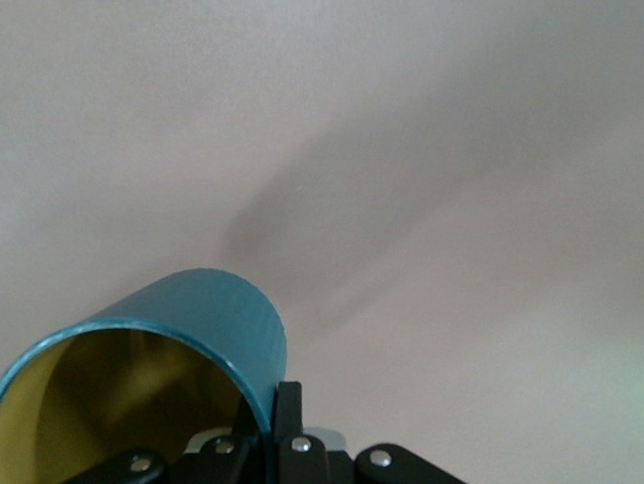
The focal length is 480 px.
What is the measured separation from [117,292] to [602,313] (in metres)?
0.340

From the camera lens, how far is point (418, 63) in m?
0.274

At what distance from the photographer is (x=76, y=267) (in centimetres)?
27.2

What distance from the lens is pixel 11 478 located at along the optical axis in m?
0.125

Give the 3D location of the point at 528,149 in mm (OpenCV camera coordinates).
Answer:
(131, -59, 305)

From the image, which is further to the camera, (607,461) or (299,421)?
(607,461)

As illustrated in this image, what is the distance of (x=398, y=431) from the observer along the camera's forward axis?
0.356m

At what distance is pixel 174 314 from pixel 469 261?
23.7cm

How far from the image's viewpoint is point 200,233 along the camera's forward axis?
0.918ft

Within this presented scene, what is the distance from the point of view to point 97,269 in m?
0.274

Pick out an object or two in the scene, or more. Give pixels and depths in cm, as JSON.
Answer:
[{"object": "cup", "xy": [154, 393], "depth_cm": 19.9}]

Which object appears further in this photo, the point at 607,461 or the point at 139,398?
the point at 607,461

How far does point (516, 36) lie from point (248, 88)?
6.33 inches

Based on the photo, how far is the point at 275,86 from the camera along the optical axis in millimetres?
263

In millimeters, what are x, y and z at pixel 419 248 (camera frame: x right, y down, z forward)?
(63, 4, 312)

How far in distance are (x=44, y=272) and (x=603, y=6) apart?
365mm

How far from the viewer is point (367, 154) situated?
0.285m

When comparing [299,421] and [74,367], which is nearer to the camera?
[299,421]
